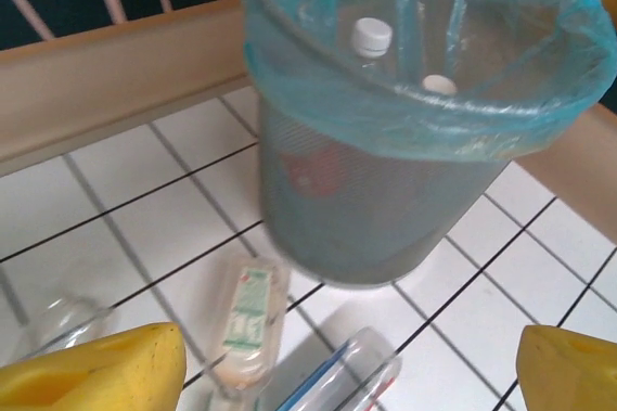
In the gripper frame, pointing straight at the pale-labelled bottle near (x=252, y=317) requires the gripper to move down.
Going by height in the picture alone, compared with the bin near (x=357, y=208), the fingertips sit lower.
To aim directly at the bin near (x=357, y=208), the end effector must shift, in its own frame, down.
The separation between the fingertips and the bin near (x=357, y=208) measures 23.1 centimetres.
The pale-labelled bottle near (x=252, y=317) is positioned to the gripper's left.
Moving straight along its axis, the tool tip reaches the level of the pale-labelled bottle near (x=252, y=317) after 20.2 centimetres.
